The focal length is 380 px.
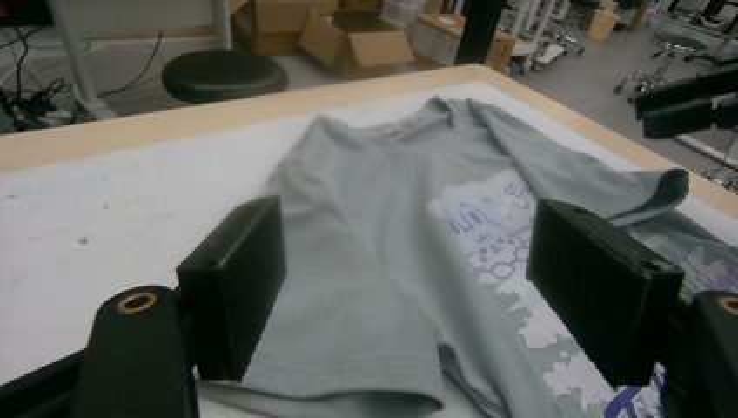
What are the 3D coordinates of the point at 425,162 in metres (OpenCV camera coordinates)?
(0.054, -0.045, 0.366)

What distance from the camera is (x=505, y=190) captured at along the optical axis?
35.2 cm

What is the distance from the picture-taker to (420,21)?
2263 mm

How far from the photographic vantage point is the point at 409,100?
0.471 meters

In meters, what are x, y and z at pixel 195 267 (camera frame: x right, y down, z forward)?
(-0.031, 0.010, 0.067)

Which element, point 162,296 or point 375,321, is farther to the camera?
point 375,321

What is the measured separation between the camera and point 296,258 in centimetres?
25.3

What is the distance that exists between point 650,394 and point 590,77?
10.642 feet

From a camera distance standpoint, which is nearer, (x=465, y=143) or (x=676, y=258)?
(x=676, y=258)

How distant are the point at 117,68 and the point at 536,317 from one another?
2106mm

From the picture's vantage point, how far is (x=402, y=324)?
0.213m

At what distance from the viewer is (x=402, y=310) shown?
0.745 feet

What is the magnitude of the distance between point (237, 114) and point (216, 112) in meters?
0.022

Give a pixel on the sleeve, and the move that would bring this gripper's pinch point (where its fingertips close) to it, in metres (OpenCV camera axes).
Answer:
(348, 347), offset (-0.021, 0.069, 0.096)

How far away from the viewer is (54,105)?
142.8 centimetres

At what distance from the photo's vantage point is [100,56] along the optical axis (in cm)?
179.9

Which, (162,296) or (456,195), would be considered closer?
(162,296)

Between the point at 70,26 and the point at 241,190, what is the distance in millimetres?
1444
